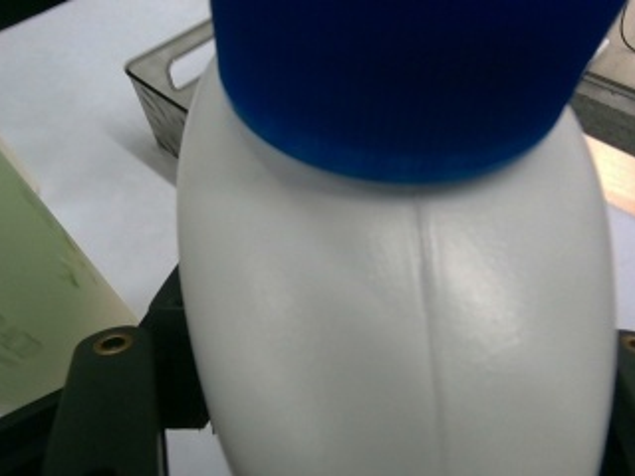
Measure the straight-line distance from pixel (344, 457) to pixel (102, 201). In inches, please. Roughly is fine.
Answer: Approx. 13 in.
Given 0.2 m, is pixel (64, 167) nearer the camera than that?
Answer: No.
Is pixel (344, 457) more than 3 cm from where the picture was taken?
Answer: Yes.
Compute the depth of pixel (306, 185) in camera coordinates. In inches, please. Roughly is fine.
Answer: Approx. 3 in.
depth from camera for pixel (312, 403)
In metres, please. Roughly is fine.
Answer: Approx. 0.06 m.
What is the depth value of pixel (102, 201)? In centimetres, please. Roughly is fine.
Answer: Approx. 34 cm.
